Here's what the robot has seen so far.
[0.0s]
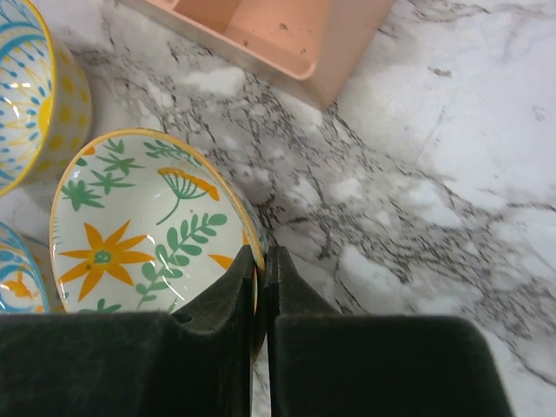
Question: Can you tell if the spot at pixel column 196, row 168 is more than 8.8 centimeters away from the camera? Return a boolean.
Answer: true

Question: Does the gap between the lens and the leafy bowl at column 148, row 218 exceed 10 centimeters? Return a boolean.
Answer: true

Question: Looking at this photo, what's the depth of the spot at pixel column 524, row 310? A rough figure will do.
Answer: 15 centimeters

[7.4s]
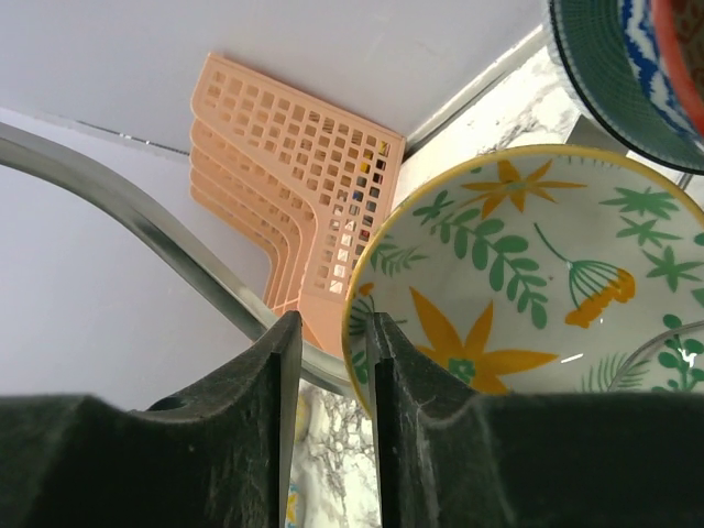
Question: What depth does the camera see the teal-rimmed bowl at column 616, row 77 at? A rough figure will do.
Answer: 11 centimeters

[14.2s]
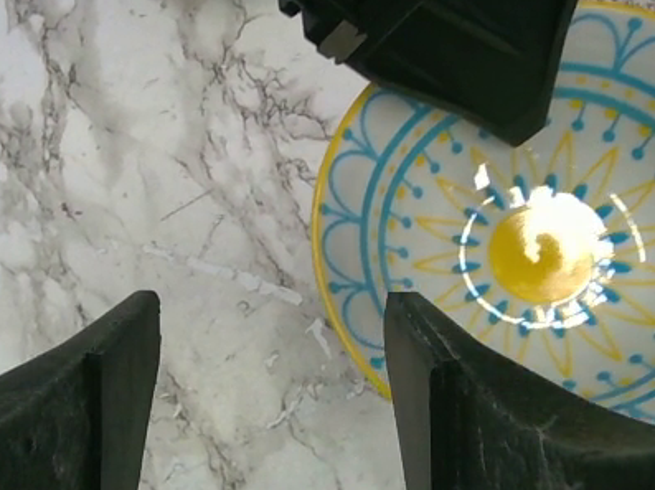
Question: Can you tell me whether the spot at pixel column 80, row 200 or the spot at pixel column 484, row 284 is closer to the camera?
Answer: the spot at pixel column 484, row 284

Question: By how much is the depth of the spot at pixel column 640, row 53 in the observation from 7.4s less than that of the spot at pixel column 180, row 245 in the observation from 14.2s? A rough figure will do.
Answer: 25 centimeters

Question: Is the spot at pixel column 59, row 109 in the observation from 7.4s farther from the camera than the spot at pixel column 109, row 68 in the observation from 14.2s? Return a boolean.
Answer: true

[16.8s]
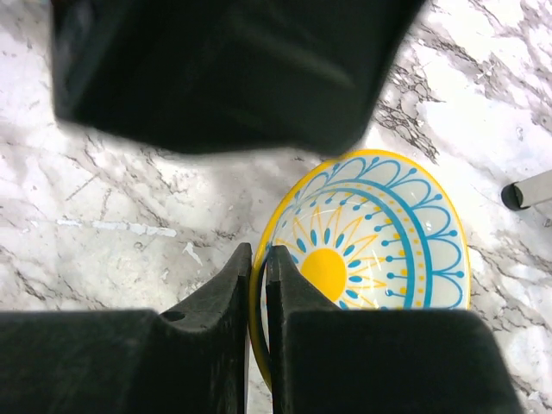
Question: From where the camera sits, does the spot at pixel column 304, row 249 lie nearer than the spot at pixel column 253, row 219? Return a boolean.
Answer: true

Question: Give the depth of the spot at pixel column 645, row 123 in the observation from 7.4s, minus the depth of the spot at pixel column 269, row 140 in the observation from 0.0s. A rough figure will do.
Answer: -8 centimeters

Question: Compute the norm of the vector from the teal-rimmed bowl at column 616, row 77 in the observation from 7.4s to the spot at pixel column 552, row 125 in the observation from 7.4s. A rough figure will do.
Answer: 22 centimeters

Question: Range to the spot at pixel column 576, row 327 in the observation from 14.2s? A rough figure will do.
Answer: 20 centimeters

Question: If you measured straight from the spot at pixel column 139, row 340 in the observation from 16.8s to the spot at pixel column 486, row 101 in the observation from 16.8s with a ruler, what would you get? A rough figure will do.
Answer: 34 centimeters

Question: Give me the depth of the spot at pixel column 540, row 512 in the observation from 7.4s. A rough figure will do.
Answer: 3 centimeters

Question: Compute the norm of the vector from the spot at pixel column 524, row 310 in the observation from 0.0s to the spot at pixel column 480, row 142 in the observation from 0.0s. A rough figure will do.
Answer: 8 centimeters

